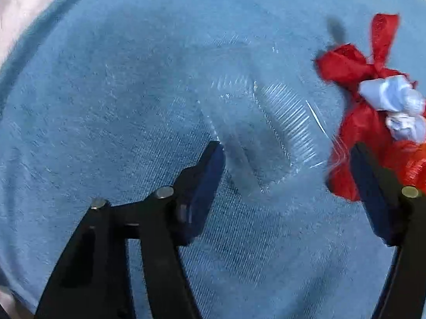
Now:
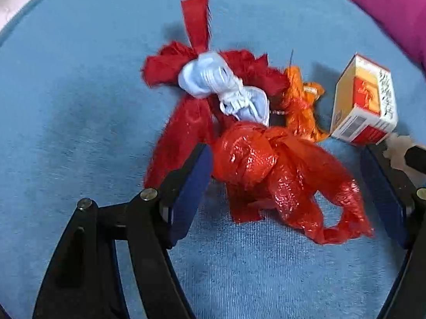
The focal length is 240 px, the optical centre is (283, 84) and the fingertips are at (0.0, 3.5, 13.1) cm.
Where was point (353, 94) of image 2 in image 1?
out of view
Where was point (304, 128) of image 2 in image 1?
out of view
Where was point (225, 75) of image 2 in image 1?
[421, 105]
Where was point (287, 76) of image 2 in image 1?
out of view
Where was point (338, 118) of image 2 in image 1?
out of view
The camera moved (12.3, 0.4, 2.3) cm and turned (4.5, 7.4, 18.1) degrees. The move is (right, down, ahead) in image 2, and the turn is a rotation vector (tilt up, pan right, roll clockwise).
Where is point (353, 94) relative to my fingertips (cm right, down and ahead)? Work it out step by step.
Match in image 1: out of view, so can't triangulate
Estimated depth ≈ 19.9 cm
Right of the camera ≈ 6.0 cm
Down from the camera ≈ 0.9 cm
From the fingertips = (right, down, depth) - fingertips = (6.0, 0.9, 19.9) - (0.0, 3.5, 13.1) = (6.0, -2.6, 6.8) cm
Between the fingers? no
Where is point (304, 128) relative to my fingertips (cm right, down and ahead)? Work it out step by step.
Match in image 1: out of view, so can't triangulate
Estimated depth ≈ 19.2 cm
Right of the camera = (x - centre x) × depth / focal length = (304 - 283) × 19.2 / 240 = 1.7 cm
Down from the camera = (y - centre y) × depth / focal length = (128 - 84) × 19.2 / 240 = 3.5 cm
From the fingertips = (right, down, depth) - fingertips = (1.7, 3.5, 19.2) - (0.0, 3.5, 13.1) = (1.7, 0.0, 6.1) cm
Between the fingers? no
